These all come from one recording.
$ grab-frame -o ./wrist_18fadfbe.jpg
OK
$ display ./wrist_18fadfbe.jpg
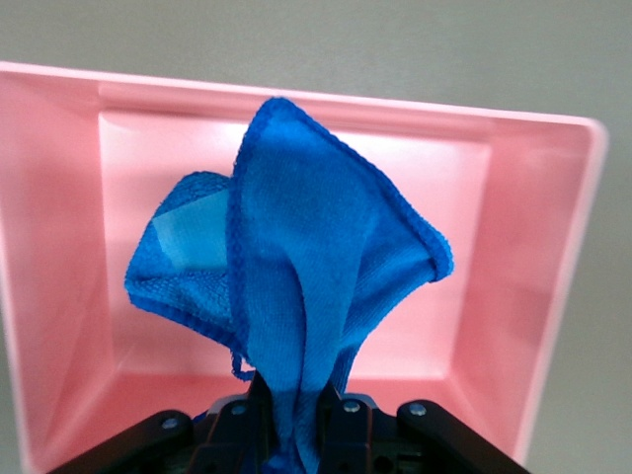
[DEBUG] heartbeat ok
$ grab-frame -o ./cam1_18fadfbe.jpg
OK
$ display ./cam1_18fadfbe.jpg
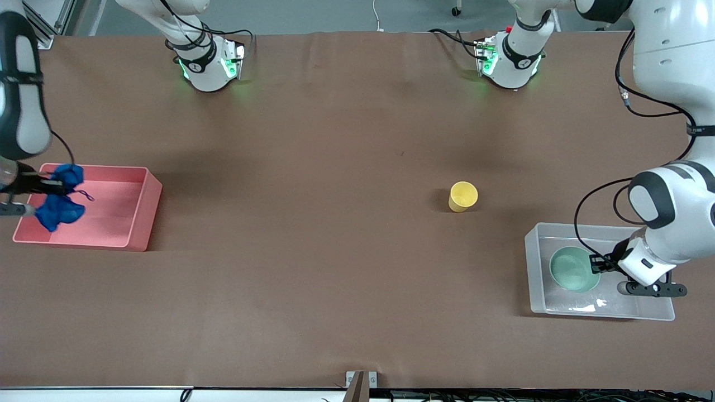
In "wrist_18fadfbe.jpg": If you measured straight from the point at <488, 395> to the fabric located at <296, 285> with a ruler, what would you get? 23.9 cm
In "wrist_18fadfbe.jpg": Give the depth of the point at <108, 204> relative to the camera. 29.0 cm
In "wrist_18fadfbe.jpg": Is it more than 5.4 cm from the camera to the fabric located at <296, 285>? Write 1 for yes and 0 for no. 1
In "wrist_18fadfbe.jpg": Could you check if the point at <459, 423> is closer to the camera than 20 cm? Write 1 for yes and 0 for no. 1
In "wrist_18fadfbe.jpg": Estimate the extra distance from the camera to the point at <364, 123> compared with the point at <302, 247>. 14.9 cm
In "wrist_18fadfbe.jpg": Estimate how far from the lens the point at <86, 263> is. 27.4 cm
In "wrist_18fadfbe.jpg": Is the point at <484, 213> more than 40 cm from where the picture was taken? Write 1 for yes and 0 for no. 0
